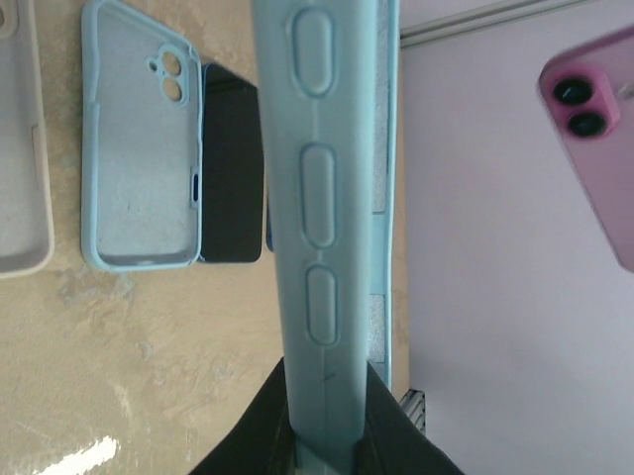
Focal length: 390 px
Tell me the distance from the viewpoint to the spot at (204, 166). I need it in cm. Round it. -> about 27 cm
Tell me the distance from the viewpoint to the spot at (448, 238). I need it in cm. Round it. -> about 76 cm
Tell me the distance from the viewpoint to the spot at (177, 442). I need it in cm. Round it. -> about 26 cm
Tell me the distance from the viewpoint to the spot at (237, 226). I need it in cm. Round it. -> about 30 cm
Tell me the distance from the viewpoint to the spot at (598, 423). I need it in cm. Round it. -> about 65 cm
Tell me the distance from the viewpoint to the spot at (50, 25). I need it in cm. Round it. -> about 19 cm
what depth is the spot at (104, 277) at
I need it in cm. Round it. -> about 22 cm
